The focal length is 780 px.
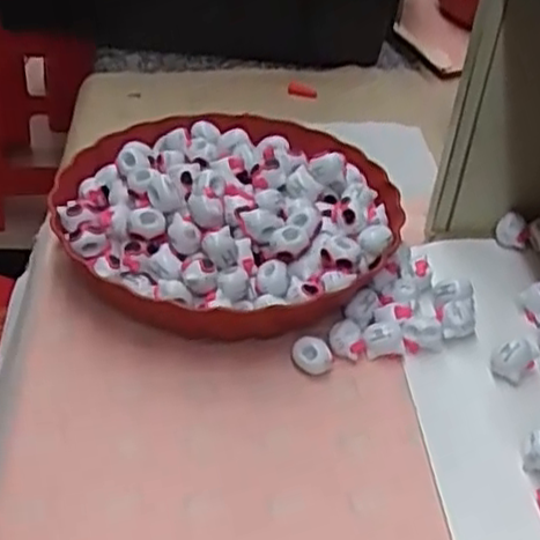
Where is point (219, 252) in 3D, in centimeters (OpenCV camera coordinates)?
(-3.3, -1.1, 50.8)

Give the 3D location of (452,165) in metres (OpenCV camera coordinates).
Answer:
(0.132, -0.074, 0.577)

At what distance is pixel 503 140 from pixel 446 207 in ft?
0.20

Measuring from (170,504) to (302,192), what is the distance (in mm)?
259

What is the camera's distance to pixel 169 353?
1.687ft

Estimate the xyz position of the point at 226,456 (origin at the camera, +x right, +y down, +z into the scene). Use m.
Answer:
(-0.025, 0.108, 0.446)

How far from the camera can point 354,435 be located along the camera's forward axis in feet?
1.54

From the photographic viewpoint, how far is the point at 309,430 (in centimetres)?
46.4

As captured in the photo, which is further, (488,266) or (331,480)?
(488,266)

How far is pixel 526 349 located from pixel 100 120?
0.55 m

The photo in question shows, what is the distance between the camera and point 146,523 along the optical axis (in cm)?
41.5

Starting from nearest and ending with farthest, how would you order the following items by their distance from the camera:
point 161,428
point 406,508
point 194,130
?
point 406,508
point 161,428
point 194,130

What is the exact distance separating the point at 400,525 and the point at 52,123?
6.966 feet

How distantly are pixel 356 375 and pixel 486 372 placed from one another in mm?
81

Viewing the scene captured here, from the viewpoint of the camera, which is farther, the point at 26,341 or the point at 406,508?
the point at 26,341

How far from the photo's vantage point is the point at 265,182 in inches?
23.02

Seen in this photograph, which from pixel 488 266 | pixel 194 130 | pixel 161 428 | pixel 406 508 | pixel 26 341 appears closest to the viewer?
pixel 406 508

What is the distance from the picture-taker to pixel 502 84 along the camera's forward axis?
1.795 ft

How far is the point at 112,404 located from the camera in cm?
48.9

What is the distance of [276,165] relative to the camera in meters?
0.59

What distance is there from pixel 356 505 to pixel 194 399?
0.12 metres

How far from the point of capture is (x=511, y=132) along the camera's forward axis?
1.873 ft

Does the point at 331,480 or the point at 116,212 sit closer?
the point at 331,480
